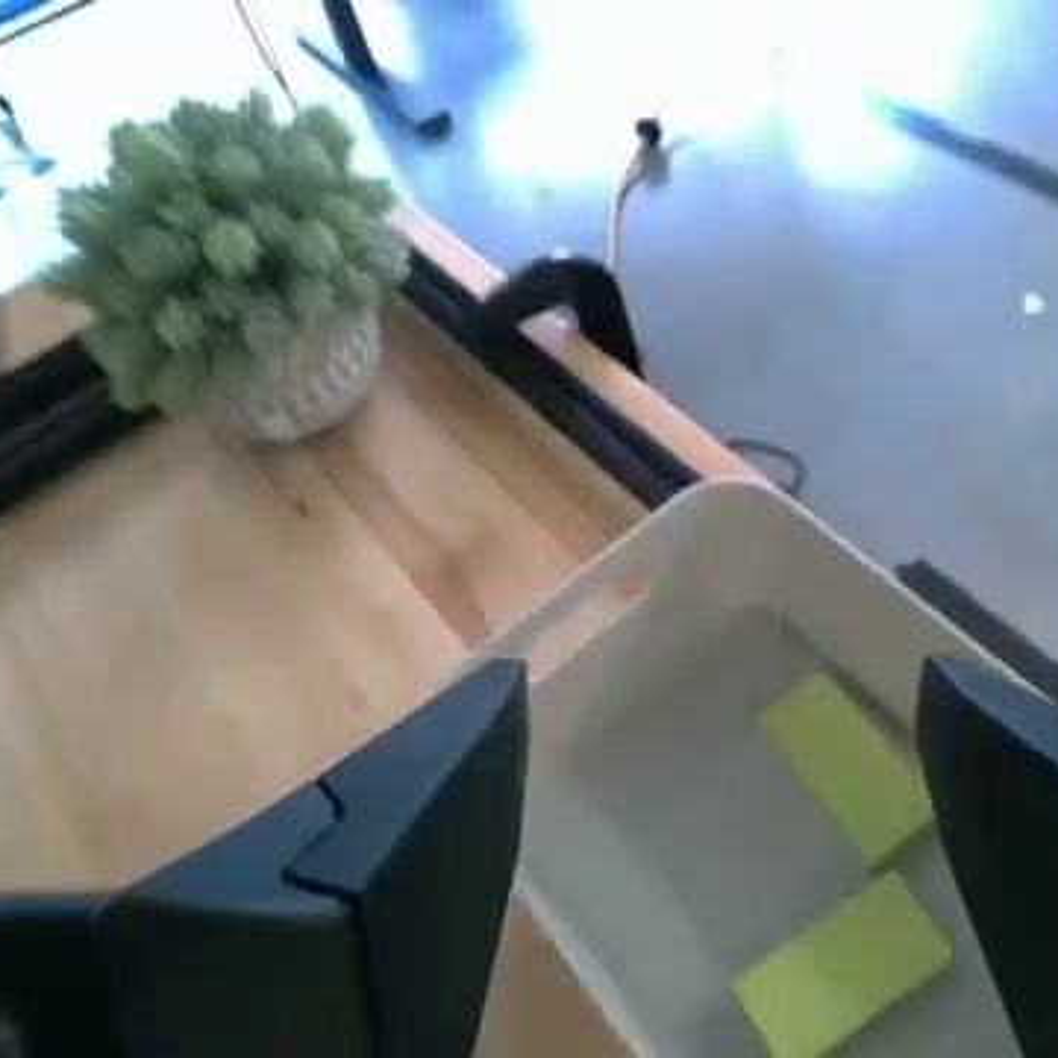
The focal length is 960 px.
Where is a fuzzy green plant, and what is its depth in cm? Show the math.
Position in the image: (230, 236)
Edge pixels: (82, 309), (355, 158)
Apparent size = √((355 − 82)² + (309 − 158)²) = 312 px
Actual size ≈ 13.1 cm
Distance = focal length × actual size ÷ apparent size = 960 × 13.1 ÷ 312 = 40.3 cm
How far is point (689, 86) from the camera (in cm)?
222.4
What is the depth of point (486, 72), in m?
2.394
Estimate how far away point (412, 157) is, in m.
2.211
